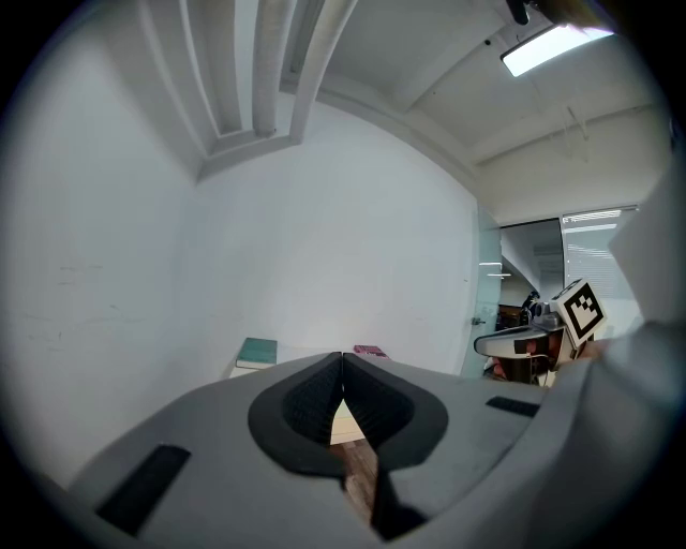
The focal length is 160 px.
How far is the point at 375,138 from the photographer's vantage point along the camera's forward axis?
1.088 meters

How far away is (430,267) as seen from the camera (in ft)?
4.209

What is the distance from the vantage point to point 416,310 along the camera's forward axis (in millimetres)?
1223

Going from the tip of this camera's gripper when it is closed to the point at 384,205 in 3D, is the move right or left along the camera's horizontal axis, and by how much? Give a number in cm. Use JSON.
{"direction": "right", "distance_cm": 28.7}

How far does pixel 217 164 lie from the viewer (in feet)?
2.283

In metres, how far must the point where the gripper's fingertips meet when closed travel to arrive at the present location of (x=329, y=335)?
0.913

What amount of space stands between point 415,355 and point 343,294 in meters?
0.872

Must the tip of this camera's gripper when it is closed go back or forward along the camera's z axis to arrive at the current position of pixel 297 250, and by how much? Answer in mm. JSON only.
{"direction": "forward", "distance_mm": 779}

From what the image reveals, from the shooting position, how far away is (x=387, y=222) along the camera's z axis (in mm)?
1114

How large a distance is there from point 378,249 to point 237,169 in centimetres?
102.2

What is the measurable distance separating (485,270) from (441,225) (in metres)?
0.931

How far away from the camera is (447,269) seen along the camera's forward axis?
54.24 inches

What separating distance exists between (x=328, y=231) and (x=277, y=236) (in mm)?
302

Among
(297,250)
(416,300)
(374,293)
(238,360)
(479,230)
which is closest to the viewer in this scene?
(238,360)

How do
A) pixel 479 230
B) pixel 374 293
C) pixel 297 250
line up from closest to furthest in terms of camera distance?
pixel 297 250, pixel 374 293, pixel 479 230

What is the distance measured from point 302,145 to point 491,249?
2515 millimetres

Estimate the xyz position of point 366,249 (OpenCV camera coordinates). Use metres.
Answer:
(0.147, -0.165, 1.048)

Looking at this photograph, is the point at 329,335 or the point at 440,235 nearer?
the point at 329,335

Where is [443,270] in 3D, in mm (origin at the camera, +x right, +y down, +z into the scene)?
(916, -34, 1353)

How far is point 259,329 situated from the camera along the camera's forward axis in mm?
812

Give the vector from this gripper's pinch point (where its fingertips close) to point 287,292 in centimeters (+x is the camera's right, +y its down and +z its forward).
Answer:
(-31.9, 4.6, 76.2)

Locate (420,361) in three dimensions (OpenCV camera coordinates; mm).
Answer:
(687, 782, 1263)

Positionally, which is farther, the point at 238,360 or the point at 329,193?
the point at 329,193

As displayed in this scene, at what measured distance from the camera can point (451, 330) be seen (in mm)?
1427

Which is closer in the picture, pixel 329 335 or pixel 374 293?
pixel 329 335

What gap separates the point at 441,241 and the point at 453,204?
21.28 inches

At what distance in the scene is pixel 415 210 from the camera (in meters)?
1.221
